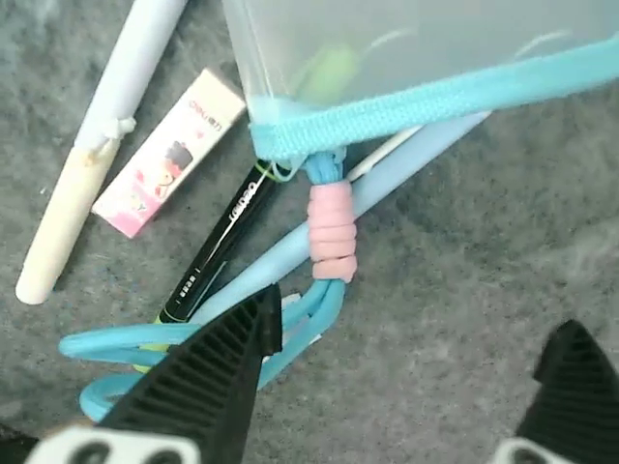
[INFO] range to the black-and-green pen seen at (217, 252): 0.154 m.
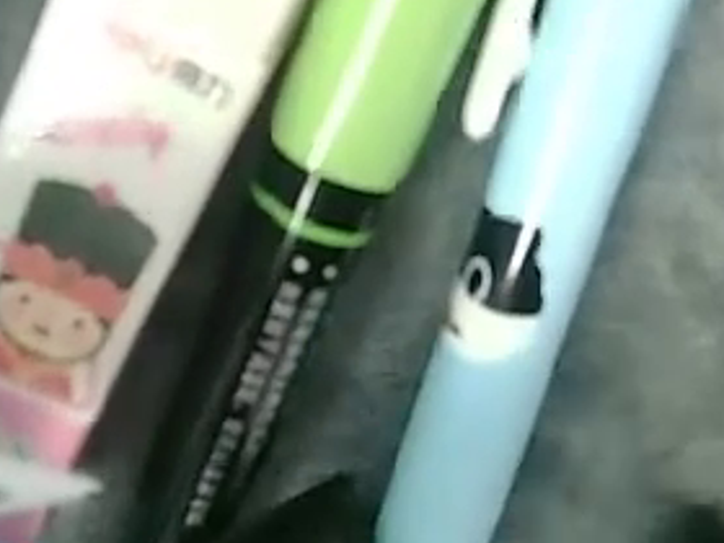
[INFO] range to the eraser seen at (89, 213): 0.092 m.
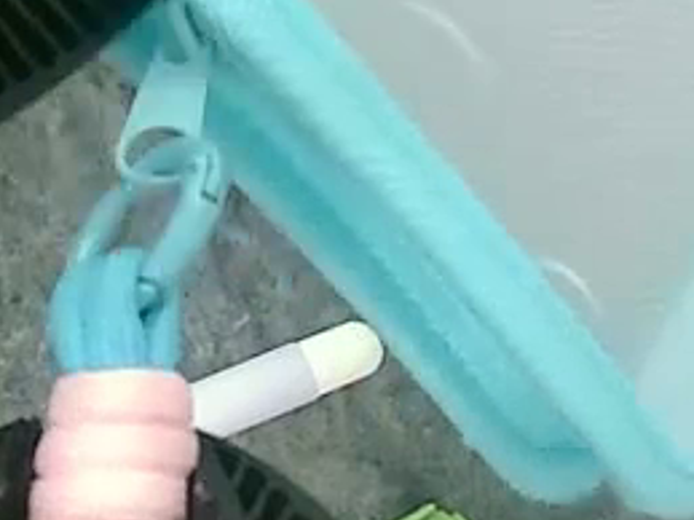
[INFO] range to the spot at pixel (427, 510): 0.243 m.
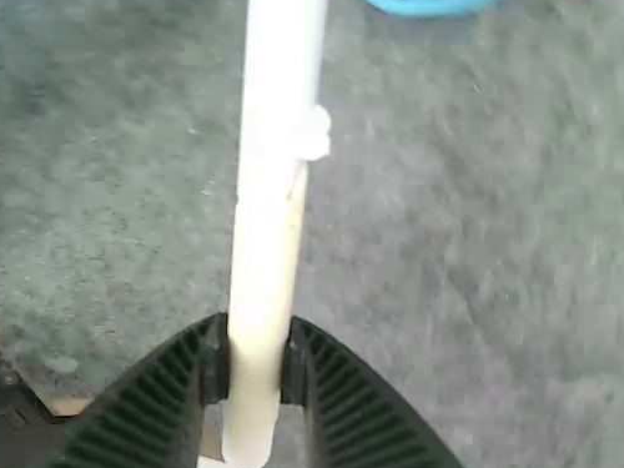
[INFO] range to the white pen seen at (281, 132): 0.106 m.
